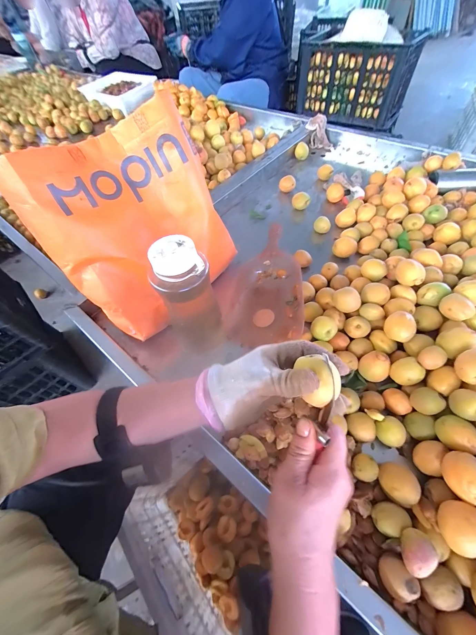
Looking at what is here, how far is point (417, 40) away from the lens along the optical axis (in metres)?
1.013

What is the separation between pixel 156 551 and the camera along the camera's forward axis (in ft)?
1.660

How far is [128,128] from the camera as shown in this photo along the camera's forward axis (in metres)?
0.389

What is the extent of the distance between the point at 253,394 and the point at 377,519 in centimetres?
27.2

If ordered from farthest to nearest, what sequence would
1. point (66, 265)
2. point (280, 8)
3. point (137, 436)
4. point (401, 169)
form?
point (280, 8) > point (401, 169) > point (66, 265) > point (137, 436)

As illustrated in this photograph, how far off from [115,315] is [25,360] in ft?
1.382

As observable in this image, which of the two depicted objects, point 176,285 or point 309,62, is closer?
point 176,285

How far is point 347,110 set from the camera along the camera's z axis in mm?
1223

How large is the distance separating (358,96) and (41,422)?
1.656 meters

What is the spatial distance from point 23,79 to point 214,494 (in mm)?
2630

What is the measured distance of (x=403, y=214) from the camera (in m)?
0.610

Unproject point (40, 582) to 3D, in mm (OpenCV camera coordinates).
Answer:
(-160, 215, 202)

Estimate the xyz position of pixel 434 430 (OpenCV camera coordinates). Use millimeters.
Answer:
(287, 166, 364)

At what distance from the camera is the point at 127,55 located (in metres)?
1.554

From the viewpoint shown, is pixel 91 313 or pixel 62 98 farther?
pixel 62 98

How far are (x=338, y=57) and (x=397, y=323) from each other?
4.488 feet

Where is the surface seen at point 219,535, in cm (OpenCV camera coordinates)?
(-4.5, 52.7, 60.2)

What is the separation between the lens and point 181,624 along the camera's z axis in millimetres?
428

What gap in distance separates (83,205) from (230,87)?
127.1 cm

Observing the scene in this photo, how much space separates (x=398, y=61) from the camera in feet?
3.402

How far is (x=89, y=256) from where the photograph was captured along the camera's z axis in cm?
40.3

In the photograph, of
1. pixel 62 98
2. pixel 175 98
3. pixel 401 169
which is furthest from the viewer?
pixel 62 98

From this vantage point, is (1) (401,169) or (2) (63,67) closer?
(1) (401,169)
